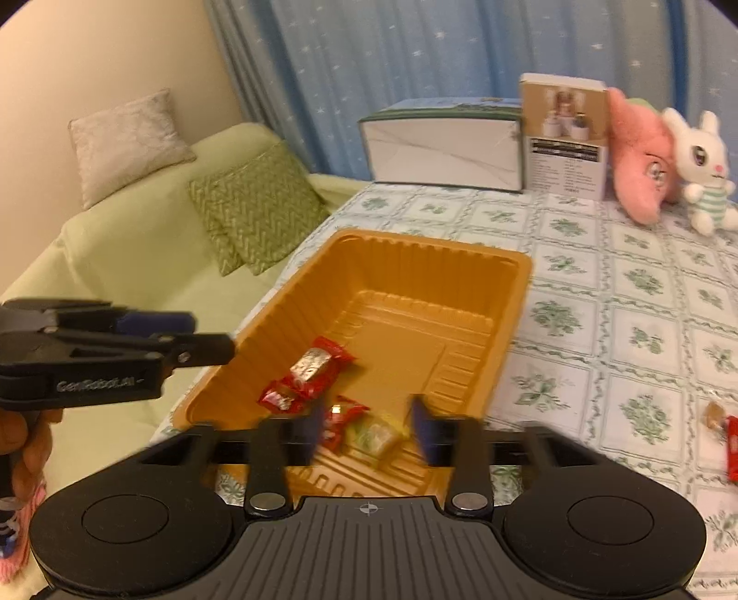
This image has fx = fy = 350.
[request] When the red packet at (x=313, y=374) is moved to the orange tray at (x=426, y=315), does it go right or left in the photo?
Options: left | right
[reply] right
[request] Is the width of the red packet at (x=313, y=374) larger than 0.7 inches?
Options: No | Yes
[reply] Yes
